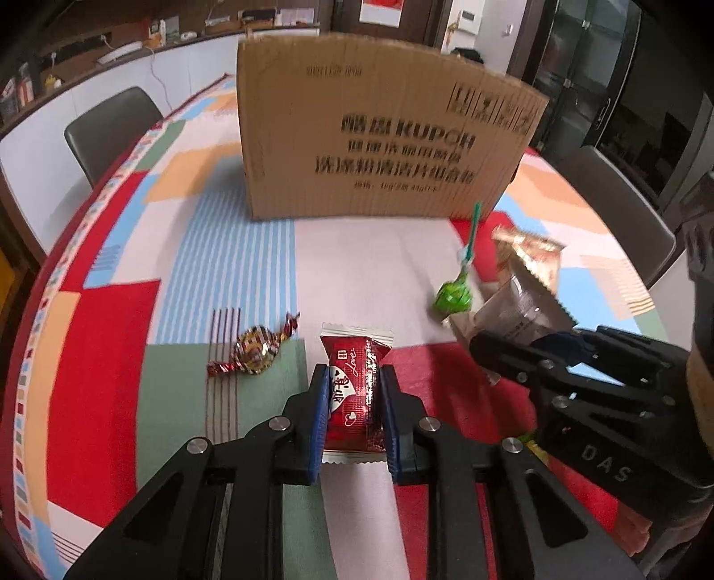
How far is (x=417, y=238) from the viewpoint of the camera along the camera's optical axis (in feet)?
0.742

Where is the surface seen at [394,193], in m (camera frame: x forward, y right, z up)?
(0.212, 0.033, 0.090)

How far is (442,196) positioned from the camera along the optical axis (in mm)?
220

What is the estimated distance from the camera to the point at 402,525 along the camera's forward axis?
0.352ft

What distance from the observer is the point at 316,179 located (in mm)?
188

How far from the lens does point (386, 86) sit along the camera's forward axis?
0.131 metres

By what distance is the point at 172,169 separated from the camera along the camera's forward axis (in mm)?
262

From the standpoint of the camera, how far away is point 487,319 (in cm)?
13.6

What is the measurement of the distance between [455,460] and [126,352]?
199 mm

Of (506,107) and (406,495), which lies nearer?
(406,495)

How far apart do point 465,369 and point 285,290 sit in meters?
0.130

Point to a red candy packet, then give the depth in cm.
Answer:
(354,393), 11.1 cm

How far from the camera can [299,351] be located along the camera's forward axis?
159mm

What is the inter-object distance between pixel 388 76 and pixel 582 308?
0.274 meters

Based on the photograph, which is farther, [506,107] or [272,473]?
[506,107]

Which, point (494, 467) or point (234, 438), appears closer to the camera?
point (494, 467)

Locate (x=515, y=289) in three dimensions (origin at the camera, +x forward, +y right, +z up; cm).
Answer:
(12.4, 8.3, 0.7)

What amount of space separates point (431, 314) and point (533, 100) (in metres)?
0.192
